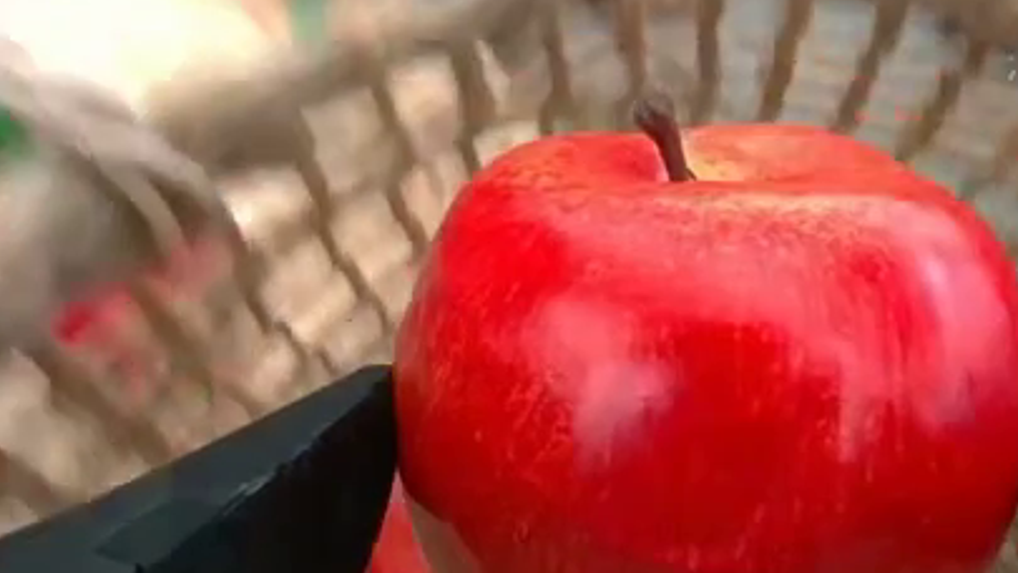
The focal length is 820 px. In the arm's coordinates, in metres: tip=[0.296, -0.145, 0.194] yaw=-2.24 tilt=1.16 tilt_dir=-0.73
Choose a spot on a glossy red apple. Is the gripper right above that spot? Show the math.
Glossy red apple: pixel (720, 415)
Going straight down, the gripper lands at: (695, 394)
Error right in the picture ≈ -0.006 m (as if seen from straight overhead; perspective puts the point's pixel right of the landing spot)
Error up in the picture ≈ -0.024 m
Picture right, in the arm's axes = (cos(yaw), sin(yaw)) = (cos(-2.24), sin(-2.24)) = (-0.620, -0.784)
Picture up, in the arm's axes = (-sin(yaw), cos(yaw)) = (0.784, -0.620)
Move = error right × picture right + error up × picture up = -0.006 × (-0.620, -0.784) + (-0.024) × (0.784, -0.620) = (-0.015, 0.020) m
Target = tip + move = (0.296, -0.145) + (-0.015, 0.020) = (0.281, -0.125) m
Length of the move = √((-0.015)² + 0.020²) = 0.025 m
Lined up (within 0.02 m)? 0.025 ≥ 0.02, so no
